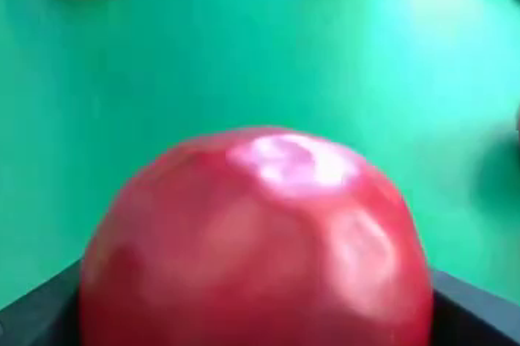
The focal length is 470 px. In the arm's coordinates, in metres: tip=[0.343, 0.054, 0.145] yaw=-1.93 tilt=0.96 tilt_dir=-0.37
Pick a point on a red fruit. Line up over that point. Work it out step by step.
Red fruit: at (257, 291)
Going straight down, the gripper lands at: (258, 275)
Error right in the picture ≈ -0.004 m
Error up in the picture ≈ -0.018 m
Picture right, in the arm's axes = (cos(yaw), sin(yaw)) = (cos(-1.93), sin(-1.93)) = (-0.352, -0.936)
Picture up, in the arm's axes = (-sin(yaw), cos(yaw)) = (0.936, -0.352)
Move = error right × picture right + error up × picture up = -0.004 × (-0.352, -0.936) + (-0.018) × (0.936, -0.352) = (-0.015, 0.010) m
New position = tip + move = (0.343, 0.054) + (-0.015, 0.010) = (0.328, 0.064) m
Distance to move = √((-0.015)² + 0.010²) = 0.018 m
Lined up to begin with (within 0.02 m)? 0.018 < 0.02, so yes
